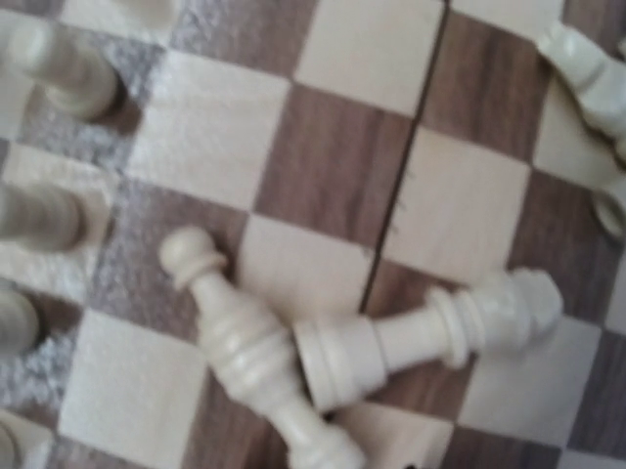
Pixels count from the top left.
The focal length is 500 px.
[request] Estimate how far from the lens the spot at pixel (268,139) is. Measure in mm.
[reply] about 107 mm
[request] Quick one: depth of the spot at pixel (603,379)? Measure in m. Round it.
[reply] about 0.11 m
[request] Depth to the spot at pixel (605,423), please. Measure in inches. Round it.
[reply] about 4 in
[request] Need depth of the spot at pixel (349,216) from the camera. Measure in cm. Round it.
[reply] about 11 cm
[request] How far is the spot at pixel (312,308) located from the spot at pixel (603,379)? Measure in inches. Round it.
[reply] about 3 in
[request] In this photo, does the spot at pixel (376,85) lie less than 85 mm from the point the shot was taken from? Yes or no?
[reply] no
